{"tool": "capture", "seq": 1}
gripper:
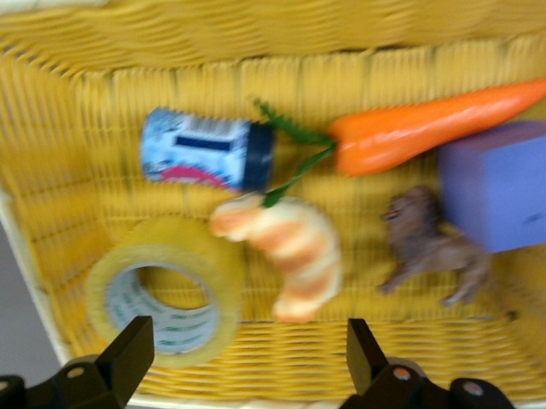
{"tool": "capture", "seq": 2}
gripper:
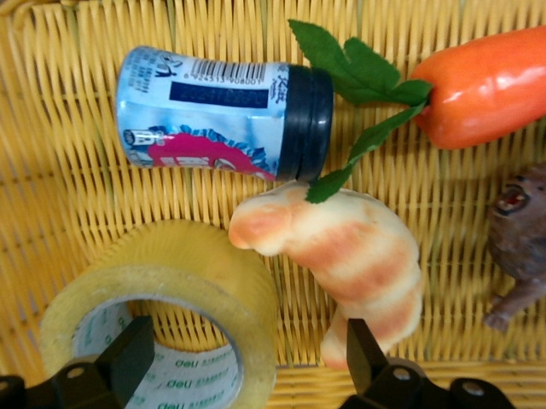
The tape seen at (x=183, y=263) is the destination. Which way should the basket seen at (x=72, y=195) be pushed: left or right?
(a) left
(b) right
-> (b)
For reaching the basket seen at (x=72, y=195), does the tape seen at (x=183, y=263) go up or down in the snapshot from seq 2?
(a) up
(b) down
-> (a)
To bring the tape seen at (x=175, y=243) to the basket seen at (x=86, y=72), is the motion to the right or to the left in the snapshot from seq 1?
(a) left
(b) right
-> (a)
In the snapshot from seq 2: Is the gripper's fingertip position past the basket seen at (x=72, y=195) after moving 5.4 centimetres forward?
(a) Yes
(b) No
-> (a)
